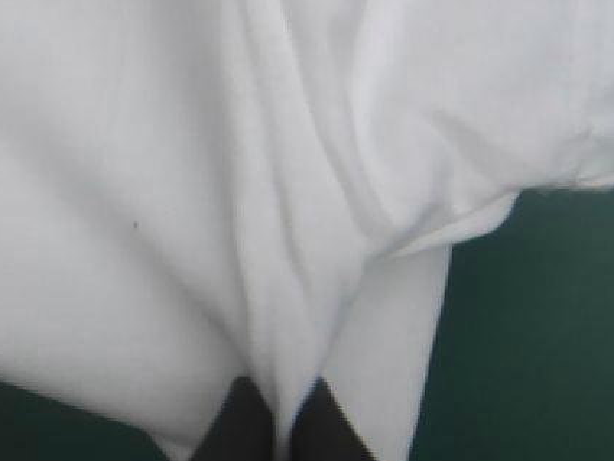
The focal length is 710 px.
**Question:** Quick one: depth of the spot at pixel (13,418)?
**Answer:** 228 millimetres.

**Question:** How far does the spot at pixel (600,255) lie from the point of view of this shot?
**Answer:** 205 millimetres.

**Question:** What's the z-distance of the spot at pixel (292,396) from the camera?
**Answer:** 108 millimetres.

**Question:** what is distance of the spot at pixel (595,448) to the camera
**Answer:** 214 millimetres.

